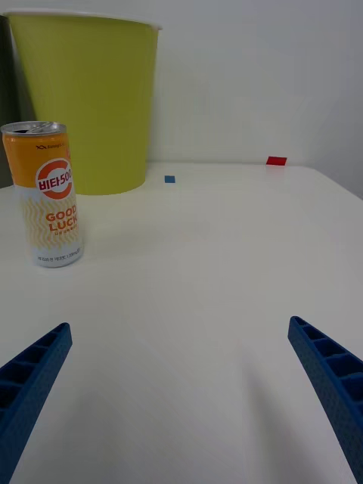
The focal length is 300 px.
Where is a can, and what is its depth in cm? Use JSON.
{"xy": [39, 162], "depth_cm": 24.2}
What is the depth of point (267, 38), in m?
0.52
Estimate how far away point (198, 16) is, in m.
0.50
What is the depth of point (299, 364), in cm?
21.6
